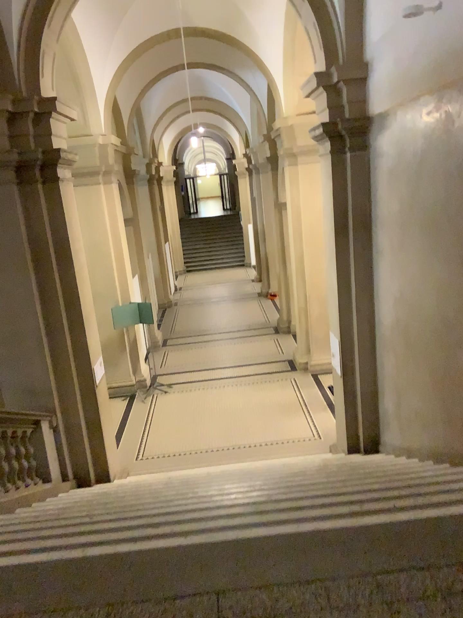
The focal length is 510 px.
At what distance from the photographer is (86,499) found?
3654 millimetres

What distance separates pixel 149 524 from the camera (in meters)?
2.81

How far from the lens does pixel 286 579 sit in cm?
199

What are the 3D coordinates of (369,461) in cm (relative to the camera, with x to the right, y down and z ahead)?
(114, 131, 422)

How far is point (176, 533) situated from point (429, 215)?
288 centimetres

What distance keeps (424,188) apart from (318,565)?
2.92 meters

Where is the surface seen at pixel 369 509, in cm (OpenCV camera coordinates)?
(67, 100, 248)

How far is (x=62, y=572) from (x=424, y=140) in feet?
11.7

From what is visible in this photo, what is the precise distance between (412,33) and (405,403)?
305cm

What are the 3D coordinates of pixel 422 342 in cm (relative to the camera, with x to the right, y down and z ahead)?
(161, 34, 430)

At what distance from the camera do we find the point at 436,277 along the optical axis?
12.9 feet

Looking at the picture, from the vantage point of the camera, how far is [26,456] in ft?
15.6

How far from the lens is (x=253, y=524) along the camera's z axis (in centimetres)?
248

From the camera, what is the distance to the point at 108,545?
2.46 metres

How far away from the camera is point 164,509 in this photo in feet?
10.2

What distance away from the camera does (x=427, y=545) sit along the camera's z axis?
2.11 meters
